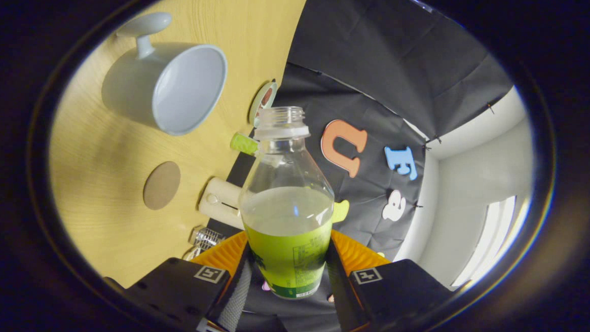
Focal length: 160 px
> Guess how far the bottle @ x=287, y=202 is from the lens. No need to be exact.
Approx. 9 centimeters
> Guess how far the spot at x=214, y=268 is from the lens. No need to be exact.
Approx. 7 centimeters
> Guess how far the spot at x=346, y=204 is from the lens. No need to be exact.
Approx. 85 centimeters
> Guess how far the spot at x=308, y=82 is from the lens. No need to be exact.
Approx. 84 centimeters
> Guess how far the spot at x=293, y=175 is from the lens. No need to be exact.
Approx. 10 centimeters
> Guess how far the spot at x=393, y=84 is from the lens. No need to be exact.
Approx. 75 centimeters
